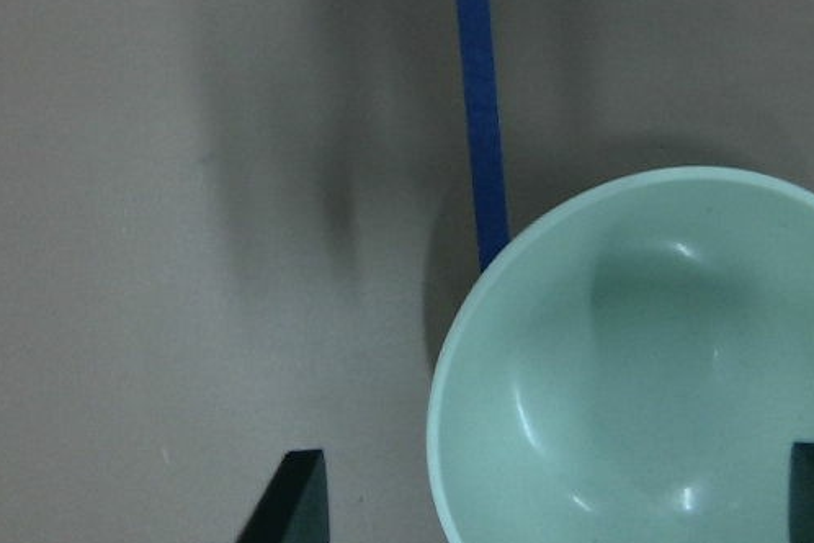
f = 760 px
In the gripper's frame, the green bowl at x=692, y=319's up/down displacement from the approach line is eight millimetres up.
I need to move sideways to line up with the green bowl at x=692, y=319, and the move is forty-nine millimetres to the right.
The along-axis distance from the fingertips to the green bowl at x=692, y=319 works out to eighty-one millimetres.
